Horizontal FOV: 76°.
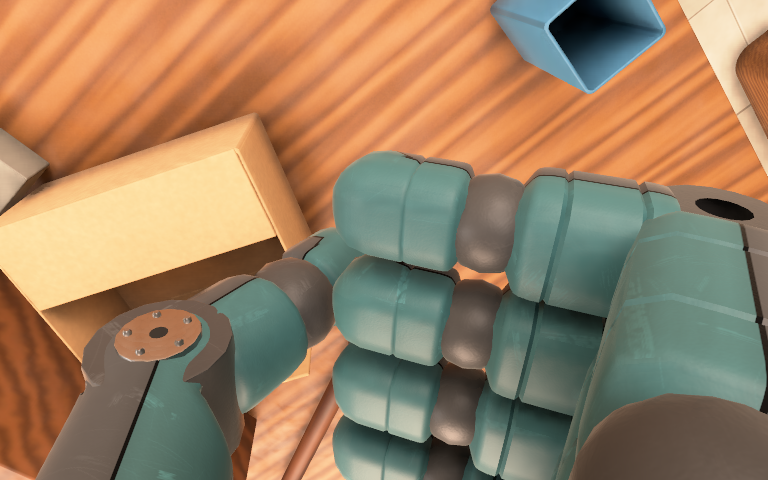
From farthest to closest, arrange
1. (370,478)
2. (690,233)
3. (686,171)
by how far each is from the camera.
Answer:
(686,171) → (370,478) → (690,233)

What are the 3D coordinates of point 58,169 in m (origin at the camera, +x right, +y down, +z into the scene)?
(-0.303, -0.066, 0.459)

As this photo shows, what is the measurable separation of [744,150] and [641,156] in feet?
0.359

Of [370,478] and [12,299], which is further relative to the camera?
[12,299]

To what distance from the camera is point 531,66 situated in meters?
0.448

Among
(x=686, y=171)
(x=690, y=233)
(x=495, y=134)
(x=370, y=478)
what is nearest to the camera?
(x=690, y=233)

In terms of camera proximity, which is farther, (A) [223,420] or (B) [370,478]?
(B) [370,478]

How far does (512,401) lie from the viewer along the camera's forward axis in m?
0.124

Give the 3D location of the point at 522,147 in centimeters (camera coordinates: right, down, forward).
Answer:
(13.6, -9.1, 48.5)

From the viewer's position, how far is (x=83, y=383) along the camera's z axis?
0.486 m

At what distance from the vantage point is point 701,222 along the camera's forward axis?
85 mm

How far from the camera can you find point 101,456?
0.083m

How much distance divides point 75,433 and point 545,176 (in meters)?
0.103

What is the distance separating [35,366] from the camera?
460mm

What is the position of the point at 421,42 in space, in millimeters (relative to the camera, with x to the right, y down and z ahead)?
(33, -172, 430)

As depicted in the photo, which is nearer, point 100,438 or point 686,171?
point 100,438

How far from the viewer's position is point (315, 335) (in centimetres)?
14.3

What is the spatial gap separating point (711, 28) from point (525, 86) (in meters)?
0.998

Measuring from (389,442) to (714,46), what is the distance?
4.544 feet

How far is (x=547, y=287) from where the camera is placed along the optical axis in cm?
10.1

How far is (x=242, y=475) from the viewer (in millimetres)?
564

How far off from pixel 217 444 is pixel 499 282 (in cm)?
49.5

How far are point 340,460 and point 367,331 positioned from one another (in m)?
0.055
